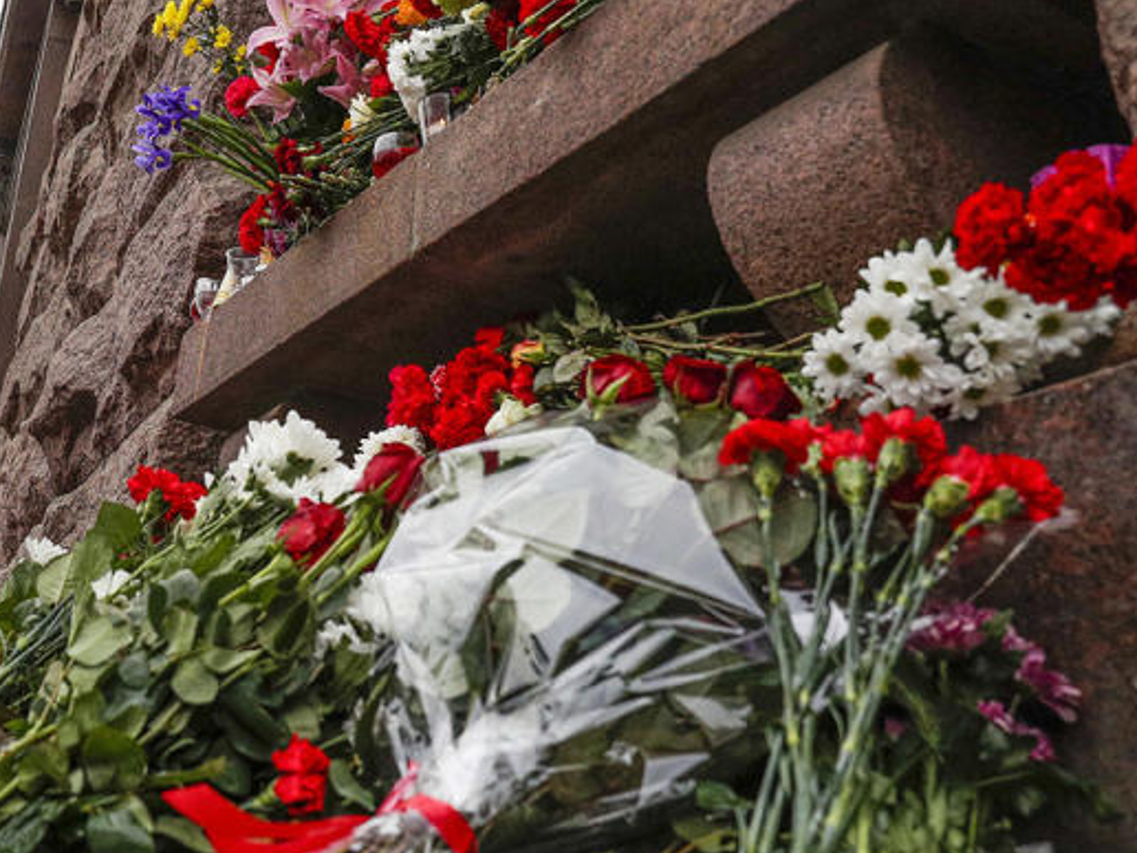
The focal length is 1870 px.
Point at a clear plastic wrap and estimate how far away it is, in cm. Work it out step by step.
Location: (556, 642)
Edge pixels: (529, 845), (587, 430)
Apparent span = √((587 − 529)² + (845 − 430)²) = 419 px
Real span ≈ 30.3 cm
Distance from the camera = focal length × real span ÷ apparent span = 1870 × 30.3 ÷ 419 = 135.2 cm
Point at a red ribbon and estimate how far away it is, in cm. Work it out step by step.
Location: (307, 834)
Edge pixels: (164, 801), (470, 825)
Apparent span = √((470 − 164)² + (825 − 801)²) = 307 px
Real span ≈ 21.7 cm
Distance from the camera = focal length × real span ÷ apparent span = 1870 × 21.7 ÷ 307 = 132.2 cm
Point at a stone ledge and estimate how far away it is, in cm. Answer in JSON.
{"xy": [662, 111], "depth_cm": 181.9}
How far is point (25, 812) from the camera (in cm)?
143.8
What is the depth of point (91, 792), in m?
1.441
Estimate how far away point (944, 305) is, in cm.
149.4
